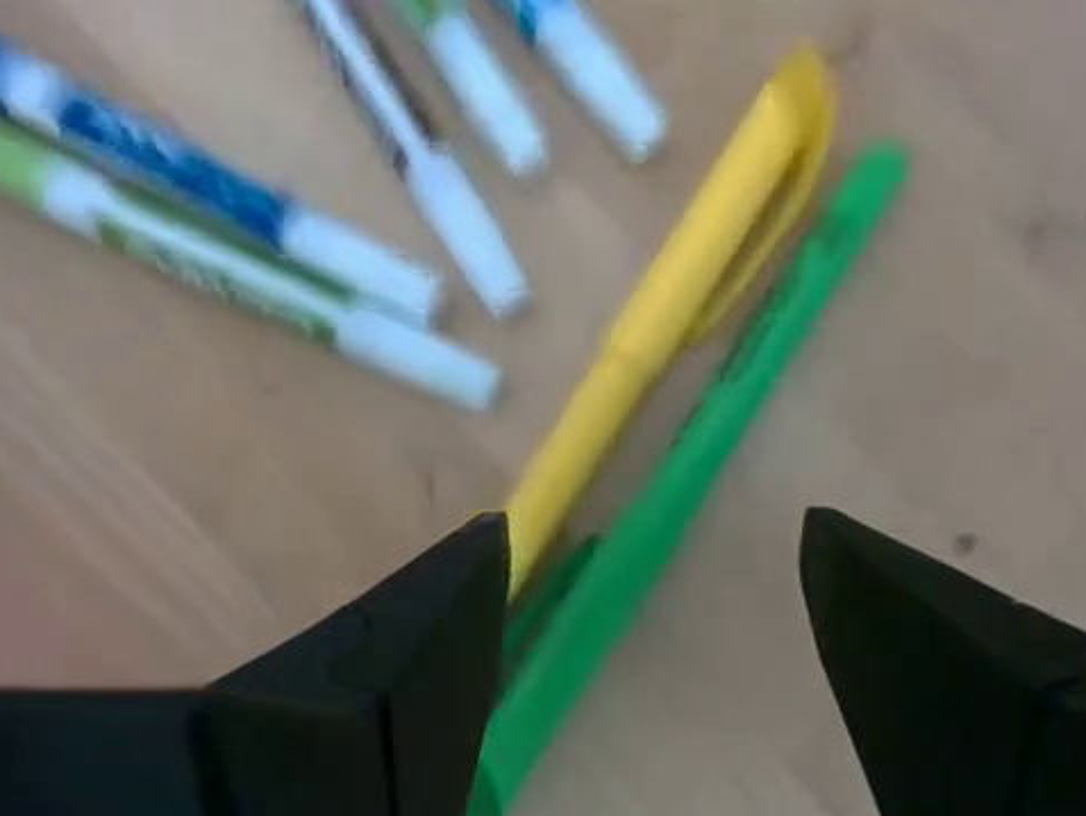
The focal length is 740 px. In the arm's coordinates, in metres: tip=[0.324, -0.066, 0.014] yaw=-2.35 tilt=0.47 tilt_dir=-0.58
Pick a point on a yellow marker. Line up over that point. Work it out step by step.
Yellow marker: pixel (678, 296)
Spot straight below the gripper: (652, 532)
Gap right in the picture ≈ 0.004 m
Gap up in the picture ≈ 0.040 m
Picture right, in the arm's axes = (cos(yaw), sin(yaw)) = (cos(-2.35), sin(-2.35)) = (-0.703, -0.711)
Picture up, in the arm's axes = (-sin(yaw), cos(yaw)) = (0.711, -0.703)
Move = gap right · picture right + gap up · picture up = 0.004 · (-0.703, -0.711) + 0.040 · (0.711, -0.703) = (0.026, -0.031) m
Goal = tip + move = (0.324, -0.066) + (0.026, -0.031) = (0.350, -0.097) m
Distance to move = √(0.026² + (-0.031)²) = 0.040 m
Lined up before the move (within 0.02 m)? 0.040 ≥ 0.02, so no
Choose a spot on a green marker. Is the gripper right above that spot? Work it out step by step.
Green marker: pixel (723, 433)
Spot straight below the gripper: (652, 532)
Gap right in the picture ≈ 0.011 m
Gap up in the picture ≈ 0.017 m
Picture right, in the arm's axes = (cos(yaw), sin(yaw)) = (cos(-2.35), sin(-2.35)) = (-0.703, -0.711)
Picture up, in the arm's axes = (-sin(yaw), cos(yaw)) = (0.711, -0.703)
Move = gap right · picture right + gap up · picture up = 0.011 · (-0.703, -0.711) + 0.017 · (0.711, -0.703) = (0.004, -0.020) m
Goal = tip + move = (0.324, -0.066) + (0.004, -0.020) = (0.328, -0.086) m
Distance to move = √(0.004² + (-0.020)²) = 0.02040 m
Lined up (within 0.02 m)? 0.02040 ≥ 0.02, so no
